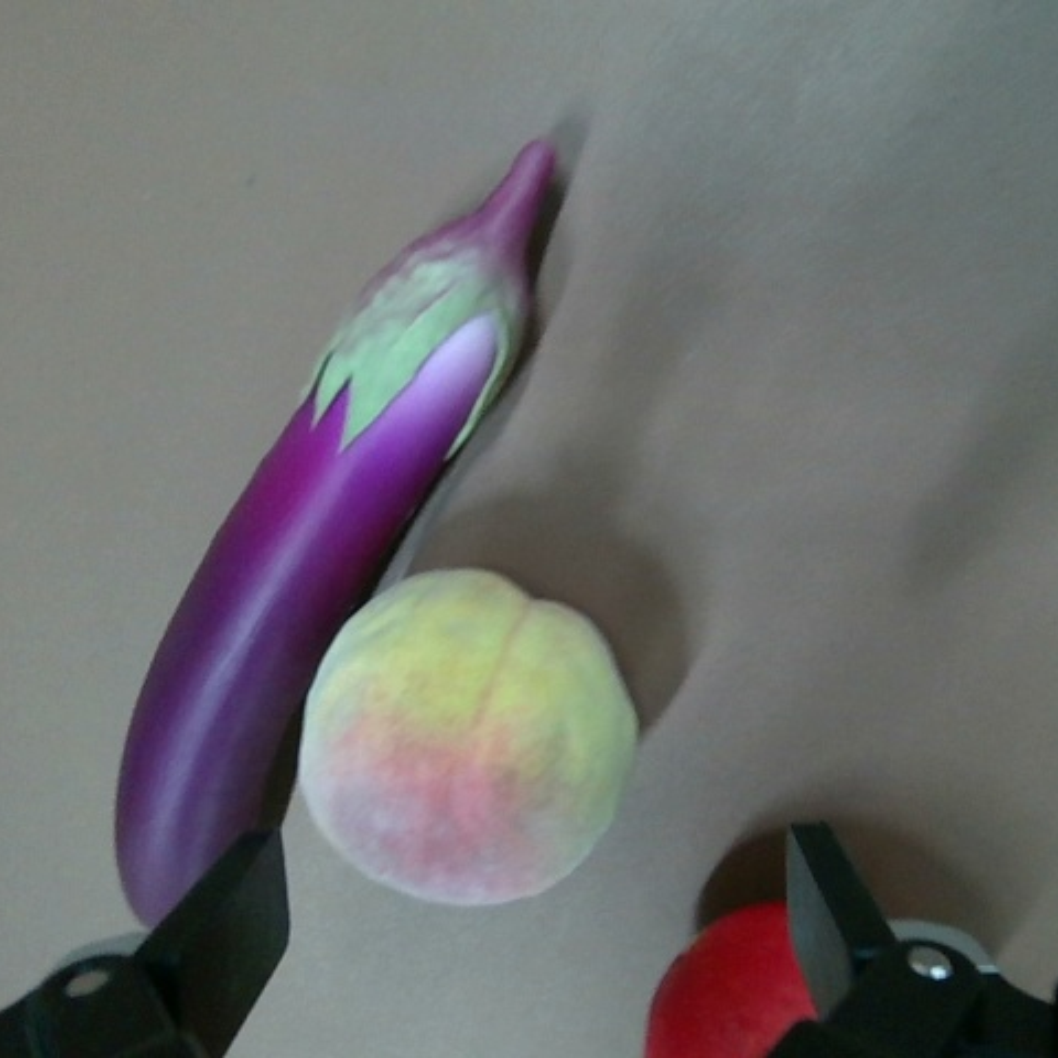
Width-wise, the peach at <470, 726> comes in at 7 cm.
Side to side, the width of the eggplant is about 4 cm.
The depth of the eggplant is 18 cm.
